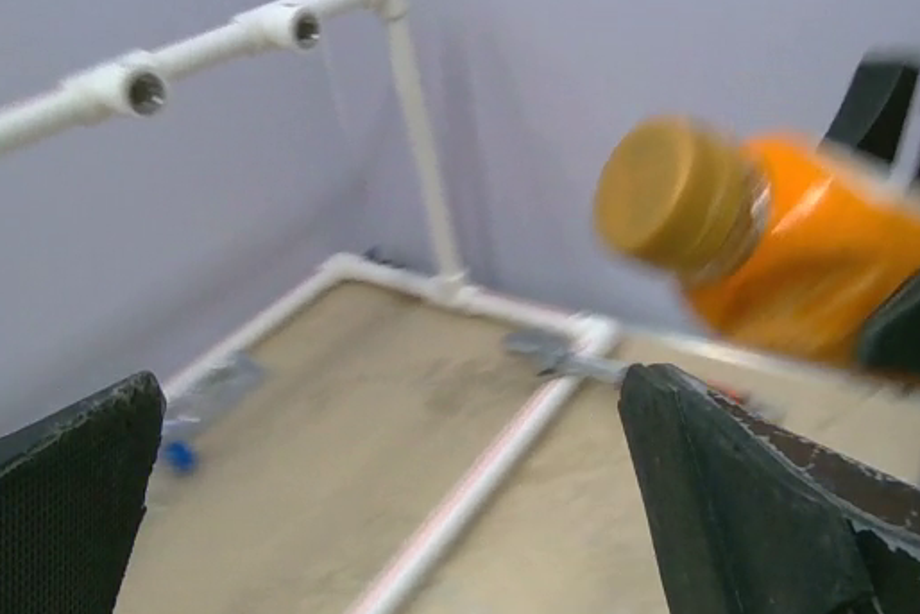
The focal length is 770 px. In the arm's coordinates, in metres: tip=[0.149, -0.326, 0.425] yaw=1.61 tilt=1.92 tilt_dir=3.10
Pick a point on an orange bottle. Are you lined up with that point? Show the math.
Orange bottle: pixel (779, 230)
Going straight down, the gripper lands: below the picture
Offset right in the picture ≈ 0.091 m
Offset up in the picture ≈ 0.055 m
Picture right, in the arm's axes = (cos(yaw), sin(yaw)) = (cos(1.61), sin(1.61)) = (-0.039, 0.999)
Picture up, in the arm's axes = (-sin(yaw), cos(yaw)) = (-0.999, -0.039)
Move = offset right * picture right + offset up * picture up = 0.091 * (-0.039, 0.999) + 0.055 * (-0.999, -0.039) = (-0.058, 0.089) m
Target = tip + move = (0.149, -0.326) + (-0.058, 0.089) = (0.091, -0.237) m
Length of the move = sqrt((-0.058)^2 + 0.089^2) = 0.106 m
Lined up (within 0.02 m)? 0.106 >= 0.02, so no
